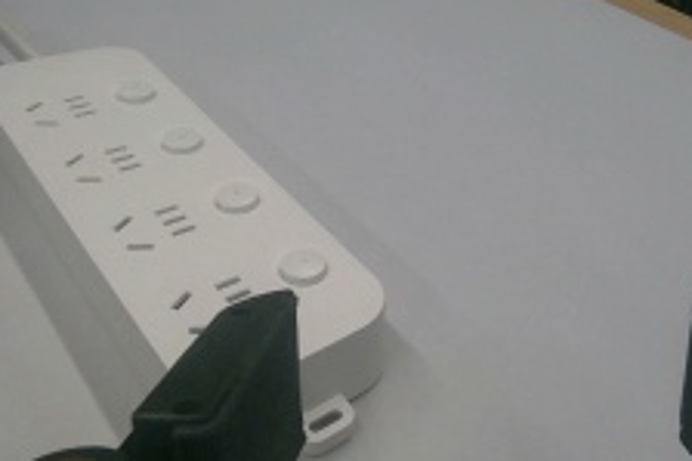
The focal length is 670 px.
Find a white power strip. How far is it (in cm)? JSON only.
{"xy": [177, 233], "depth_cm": 21.3}
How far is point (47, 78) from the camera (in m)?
0.27
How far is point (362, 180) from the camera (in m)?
0.30
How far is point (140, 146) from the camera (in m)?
0.25
